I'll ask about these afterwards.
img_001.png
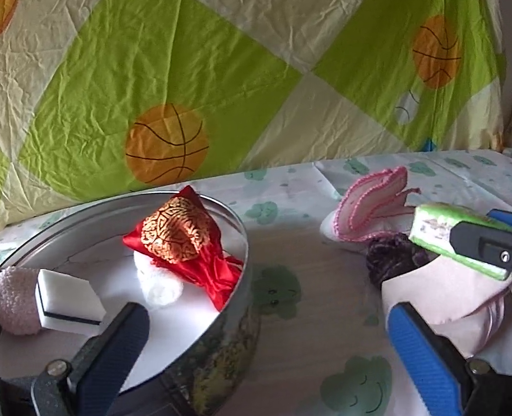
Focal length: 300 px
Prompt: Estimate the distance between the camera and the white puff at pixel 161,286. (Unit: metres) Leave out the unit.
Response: 0.226

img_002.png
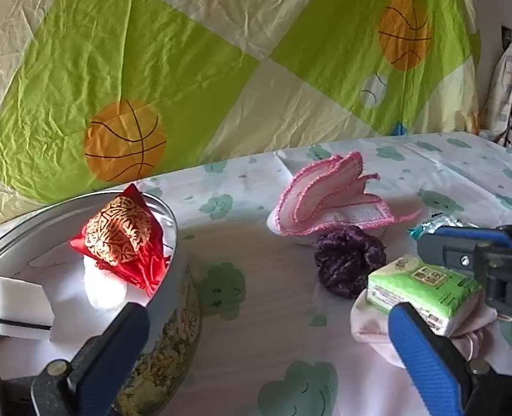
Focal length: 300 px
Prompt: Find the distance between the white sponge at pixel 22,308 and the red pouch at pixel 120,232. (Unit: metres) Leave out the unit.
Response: 0.113

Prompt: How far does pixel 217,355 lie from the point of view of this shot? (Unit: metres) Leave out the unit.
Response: 0.176

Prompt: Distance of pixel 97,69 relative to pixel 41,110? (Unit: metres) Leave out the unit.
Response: 0.119

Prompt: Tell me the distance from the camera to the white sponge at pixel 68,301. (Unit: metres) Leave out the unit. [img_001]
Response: 0.192

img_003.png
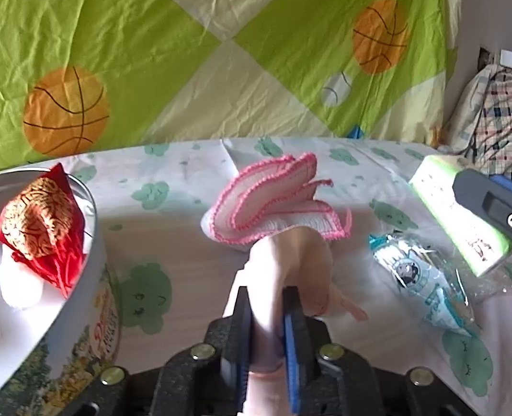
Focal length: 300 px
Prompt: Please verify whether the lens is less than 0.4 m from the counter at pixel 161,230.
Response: Yes

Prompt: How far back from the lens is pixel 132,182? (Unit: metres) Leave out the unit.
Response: 0.343

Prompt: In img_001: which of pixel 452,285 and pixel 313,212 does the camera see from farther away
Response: pixel 313,212

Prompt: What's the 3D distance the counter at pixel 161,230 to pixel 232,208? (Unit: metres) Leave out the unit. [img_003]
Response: 0.098

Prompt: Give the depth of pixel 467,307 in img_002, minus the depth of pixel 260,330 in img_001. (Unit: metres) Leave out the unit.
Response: -0.069

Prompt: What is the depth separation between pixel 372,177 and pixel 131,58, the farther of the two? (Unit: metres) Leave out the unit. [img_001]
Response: 0.136

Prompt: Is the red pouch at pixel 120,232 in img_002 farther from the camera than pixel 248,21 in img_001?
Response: No

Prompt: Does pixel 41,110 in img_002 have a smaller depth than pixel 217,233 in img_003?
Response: No

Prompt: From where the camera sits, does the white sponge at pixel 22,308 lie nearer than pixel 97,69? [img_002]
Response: Yes

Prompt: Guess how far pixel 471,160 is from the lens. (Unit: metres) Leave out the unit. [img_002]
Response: 0.399

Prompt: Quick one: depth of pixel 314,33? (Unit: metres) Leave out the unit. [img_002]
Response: 0.422

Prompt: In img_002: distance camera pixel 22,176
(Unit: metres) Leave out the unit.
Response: 0.406

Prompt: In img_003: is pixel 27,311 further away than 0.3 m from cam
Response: No

